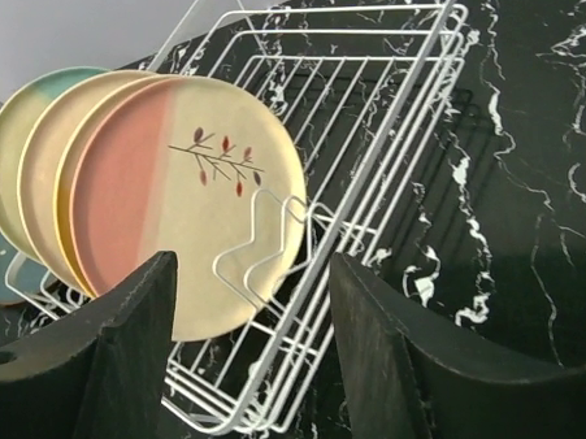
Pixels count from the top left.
<question>Could you work out how far sideways the hand must move to line up with the rack at 382,77 in cm?</question>
<answer>right: 13.5</answer>
<question>Could you work out how far sideways the hand must move to line up with the dark sprig at 222,157 in cm?</question>
<answer>left: 2.6</answer>
<question>Tell me whether the jaws would still fall short of the dark sprig at 222,157 once pushed 30 cm along their axis. True or false?</question>
<answer>False</answer>
